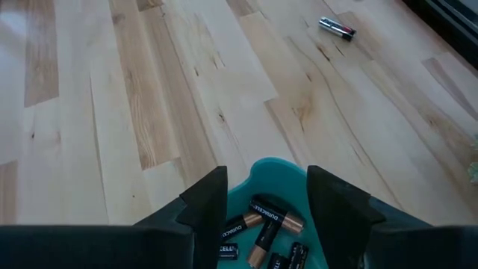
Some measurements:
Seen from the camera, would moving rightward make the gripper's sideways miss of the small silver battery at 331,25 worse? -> no
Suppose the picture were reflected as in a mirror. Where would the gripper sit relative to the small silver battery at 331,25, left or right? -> right
